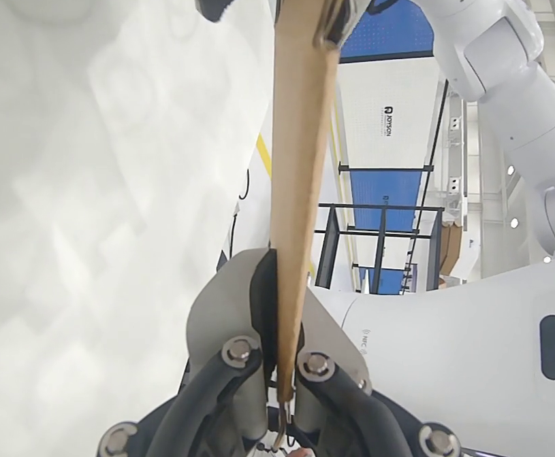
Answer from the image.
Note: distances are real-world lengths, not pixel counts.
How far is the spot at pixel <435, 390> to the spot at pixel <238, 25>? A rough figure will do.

approx 54 centimetres

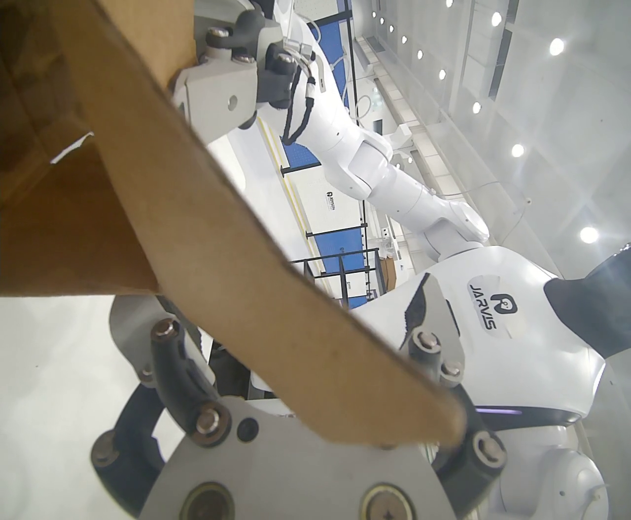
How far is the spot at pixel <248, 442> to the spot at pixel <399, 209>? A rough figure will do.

approx 53 centimetres

